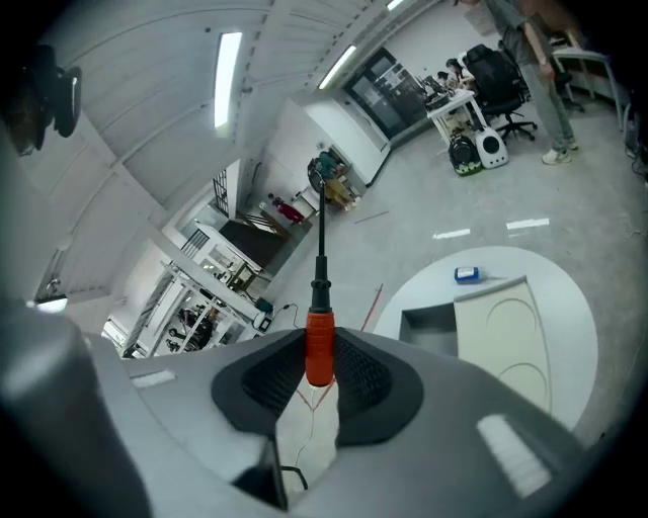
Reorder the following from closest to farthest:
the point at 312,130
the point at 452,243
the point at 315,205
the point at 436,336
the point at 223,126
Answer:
the point at 436,336, the point at 452,243, the point at 223,126, the point at 312,130, the point at 315,205

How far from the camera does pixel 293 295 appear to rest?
98.85 inches

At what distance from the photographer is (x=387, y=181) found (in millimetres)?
2712

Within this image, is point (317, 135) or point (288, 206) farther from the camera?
point (288, 206)

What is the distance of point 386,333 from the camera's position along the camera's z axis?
362 mm

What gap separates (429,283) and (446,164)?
2.325m

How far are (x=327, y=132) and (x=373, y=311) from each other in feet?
11.250

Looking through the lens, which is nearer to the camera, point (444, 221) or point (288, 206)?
point (444, 221)

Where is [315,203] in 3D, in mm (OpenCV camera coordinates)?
(-175, -1452, 4181)

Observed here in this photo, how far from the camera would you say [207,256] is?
7.283 metres

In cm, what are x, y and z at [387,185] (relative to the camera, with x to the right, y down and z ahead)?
(122.6, -130.4, 259.0)

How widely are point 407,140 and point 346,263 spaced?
423.7 cm

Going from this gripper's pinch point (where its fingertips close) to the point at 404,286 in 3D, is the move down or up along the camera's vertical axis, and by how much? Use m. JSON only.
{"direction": "down", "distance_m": 0.040}

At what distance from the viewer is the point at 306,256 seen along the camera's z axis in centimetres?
332.7

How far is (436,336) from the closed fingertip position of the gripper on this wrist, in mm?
324

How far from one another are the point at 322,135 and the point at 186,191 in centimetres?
289.0

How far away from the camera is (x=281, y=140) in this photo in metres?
3.248

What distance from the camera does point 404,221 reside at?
162.4cm

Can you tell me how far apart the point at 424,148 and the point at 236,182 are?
472.2 centimetres

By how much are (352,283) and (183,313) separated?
16.259 feet

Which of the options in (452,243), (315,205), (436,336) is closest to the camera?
(436,336)

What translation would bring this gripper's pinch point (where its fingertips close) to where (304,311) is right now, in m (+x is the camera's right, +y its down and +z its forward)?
(-0.224, 0.690, 1.853)

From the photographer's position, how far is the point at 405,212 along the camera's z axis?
5.566 feet

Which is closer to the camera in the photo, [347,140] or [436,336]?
[436,336]

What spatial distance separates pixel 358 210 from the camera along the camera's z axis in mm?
2800

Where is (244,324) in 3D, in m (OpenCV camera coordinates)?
(-1.242, 1.114, 2.198)

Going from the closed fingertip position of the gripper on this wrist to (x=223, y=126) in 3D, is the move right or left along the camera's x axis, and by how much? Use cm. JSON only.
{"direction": "left", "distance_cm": 164.2}
